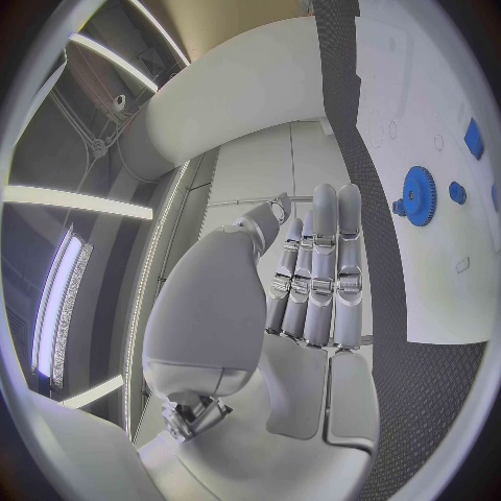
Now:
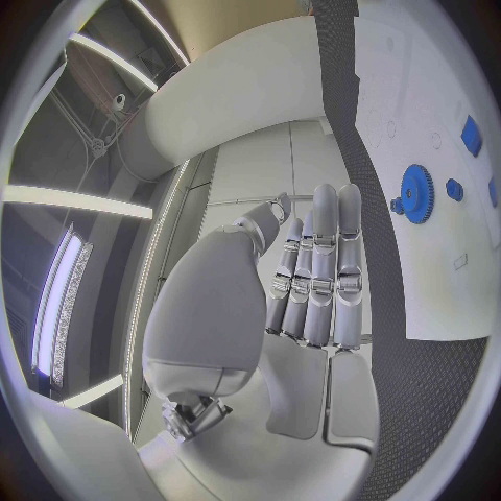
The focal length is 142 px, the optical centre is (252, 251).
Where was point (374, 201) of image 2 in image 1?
[375, 203]
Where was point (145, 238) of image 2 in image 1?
[145, 239]
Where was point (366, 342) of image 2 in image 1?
[367, 343]
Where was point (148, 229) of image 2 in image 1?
[149, 230]
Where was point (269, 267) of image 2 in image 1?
[269, 267]
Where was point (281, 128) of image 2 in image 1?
[281, 129]
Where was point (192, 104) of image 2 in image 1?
[192, 105]
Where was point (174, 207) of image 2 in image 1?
[175, 208]
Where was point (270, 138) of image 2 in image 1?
[271, 139]
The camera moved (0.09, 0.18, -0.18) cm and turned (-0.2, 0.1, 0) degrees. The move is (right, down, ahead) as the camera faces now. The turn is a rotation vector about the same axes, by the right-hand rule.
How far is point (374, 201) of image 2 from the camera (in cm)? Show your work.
Match in image 1: (375, 203)
Lens distortion: too large to triangulate
Depth by eye ~ 23.8 cm
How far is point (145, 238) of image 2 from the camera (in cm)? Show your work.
Match in image 1: (145, 239)
Lens distortion: too large to triangulate
Depth by eye ~ 131.3 cm
